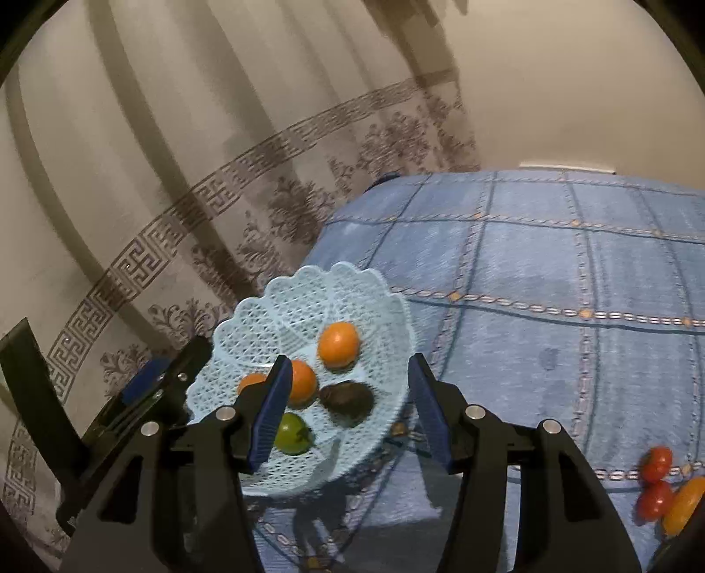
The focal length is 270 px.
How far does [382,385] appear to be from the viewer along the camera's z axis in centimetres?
19.8

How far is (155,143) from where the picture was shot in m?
0.238

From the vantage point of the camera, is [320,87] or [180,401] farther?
[320,87]

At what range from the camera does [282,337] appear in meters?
0.285

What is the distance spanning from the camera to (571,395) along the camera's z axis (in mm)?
134

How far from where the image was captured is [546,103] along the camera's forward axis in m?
0.568

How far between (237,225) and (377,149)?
1.229 feet

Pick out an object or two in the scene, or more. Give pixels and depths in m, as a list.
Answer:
- blue checked cloth [551, 352]: 0.163 m

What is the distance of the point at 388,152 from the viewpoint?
1.820ft

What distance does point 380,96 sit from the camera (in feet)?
1.642

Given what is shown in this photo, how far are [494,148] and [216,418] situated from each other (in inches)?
44.36

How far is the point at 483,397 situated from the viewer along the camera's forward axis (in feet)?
0.551

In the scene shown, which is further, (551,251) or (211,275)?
(211,275)

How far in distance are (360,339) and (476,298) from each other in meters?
0.112

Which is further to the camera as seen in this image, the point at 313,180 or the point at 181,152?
the point at 313,180

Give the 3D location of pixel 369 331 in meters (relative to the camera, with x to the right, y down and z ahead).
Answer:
(0.017, 0.035, 0.239)

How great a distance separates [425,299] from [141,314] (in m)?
0.329

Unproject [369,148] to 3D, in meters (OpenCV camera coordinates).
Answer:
(0.042, -0.310, 0.532)
